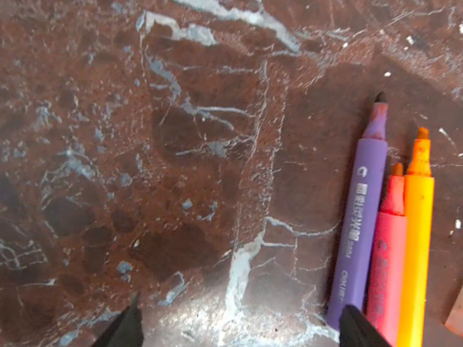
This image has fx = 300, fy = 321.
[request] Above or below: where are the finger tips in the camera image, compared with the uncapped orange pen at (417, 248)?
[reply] Below
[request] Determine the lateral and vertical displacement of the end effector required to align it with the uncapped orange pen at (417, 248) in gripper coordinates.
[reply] 9.7 cm to the right; 2.6 cm down
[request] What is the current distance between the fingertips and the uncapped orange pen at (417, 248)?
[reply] 11.6 cm
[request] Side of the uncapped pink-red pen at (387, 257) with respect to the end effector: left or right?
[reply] Right
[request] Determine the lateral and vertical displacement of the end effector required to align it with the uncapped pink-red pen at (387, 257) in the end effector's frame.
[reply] 7.9 cm to the right; 2.7 cm down
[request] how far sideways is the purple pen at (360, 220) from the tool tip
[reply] 6.3 cm to the right
